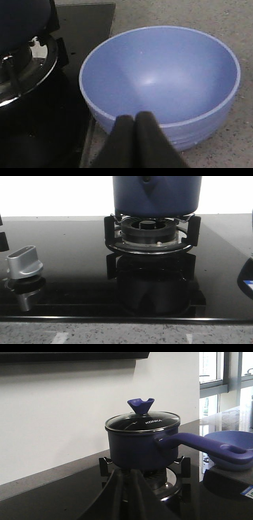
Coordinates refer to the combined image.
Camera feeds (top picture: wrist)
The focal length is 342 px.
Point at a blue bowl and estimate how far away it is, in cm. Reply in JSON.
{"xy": [160, 75], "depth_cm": 40.6}
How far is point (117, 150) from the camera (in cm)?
8.8
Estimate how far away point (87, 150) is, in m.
0.344
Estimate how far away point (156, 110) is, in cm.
36.9
